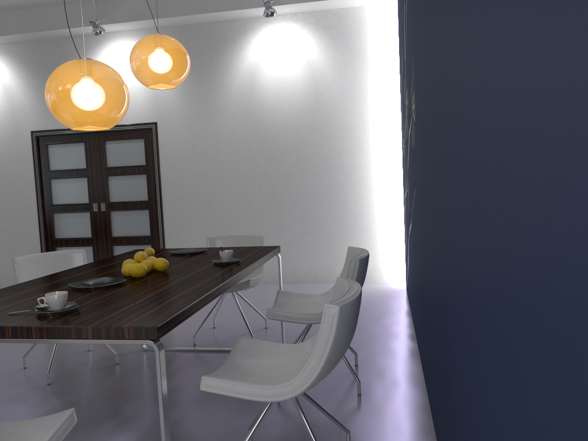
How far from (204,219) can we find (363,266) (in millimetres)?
3752

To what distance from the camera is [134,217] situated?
257 inches

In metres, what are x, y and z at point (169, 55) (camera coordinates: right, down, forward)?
(-0.72, -0.96, 2.95)

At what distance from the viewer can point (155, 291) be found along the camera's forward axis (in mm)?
2262

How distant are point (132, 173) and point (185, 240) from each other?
3.57ft

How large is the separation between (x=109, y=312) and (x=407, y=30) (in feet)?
9.36

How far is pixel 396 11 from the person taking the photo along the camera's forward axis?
5739 millimetres

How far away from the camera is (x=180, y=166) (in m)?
6.34

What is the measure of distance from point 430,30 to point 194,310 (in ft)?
4.81

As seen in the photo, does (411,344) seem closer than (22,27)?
Yes

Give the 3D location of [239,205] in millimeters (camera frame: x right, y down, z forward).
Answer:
(-666, -180, 6247)

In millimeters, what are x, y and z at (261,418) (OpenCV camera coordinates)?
(-132, 806, 2070)

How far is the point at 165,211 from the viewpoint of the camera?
642 centimetres

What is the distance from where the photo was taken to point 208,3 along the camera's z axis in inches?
228

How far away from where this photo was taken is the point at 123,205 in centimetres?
653

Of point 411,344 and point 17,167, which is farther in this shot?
point 17,167

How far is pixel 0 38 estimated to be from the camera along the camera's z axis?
6388 mm

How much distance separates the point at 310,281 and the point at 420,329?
2901mm

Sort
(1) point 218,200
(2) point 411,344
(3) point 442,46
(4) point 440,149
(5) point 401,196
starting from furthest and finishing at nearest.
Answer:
1. (1) point 218,200
2. (5) point 401,196
3. (2) point 411,344
4. (4) point 440,149
5. (3) point 442,46

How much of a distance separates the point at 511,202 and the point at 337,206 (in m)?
5.21

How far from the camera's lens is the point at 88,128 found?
242cm

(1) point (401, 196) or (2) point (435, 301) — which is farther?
(1) point (401, 196)

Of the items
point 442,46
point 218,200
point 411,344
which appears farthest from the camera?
point 218,200
